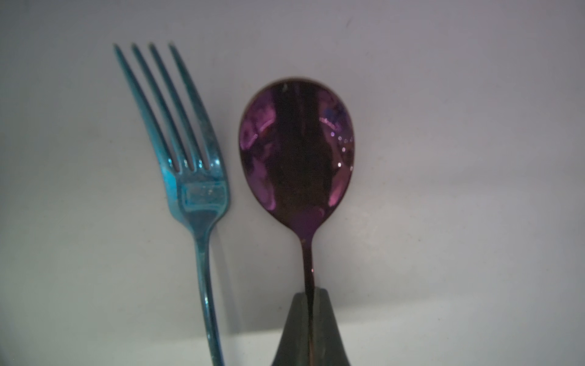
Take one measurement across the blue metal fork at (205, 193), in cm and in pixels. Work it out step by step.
Real size ≈ 2.2 cm
Edges: (168, 205), (228, 186)
Size in pixels = √((228 - 168)² + (205 - 186)²) = 63 px
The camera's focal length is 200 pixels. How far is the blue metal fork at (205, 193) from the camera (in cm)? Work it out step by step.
Depth = focal length × real size / size in pixels = 200 × 2.2 / 63 = 7.0 cm
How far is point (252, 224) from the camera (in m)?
0.082
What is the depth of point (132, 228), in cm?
7.8
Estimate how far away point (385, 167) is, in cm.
8.0
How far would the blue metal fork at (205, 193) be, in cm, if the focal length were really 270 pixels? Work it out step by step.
Depth = focal length × real size / size in pixels = 270 × 2.2 / 63 = 9.4 cm
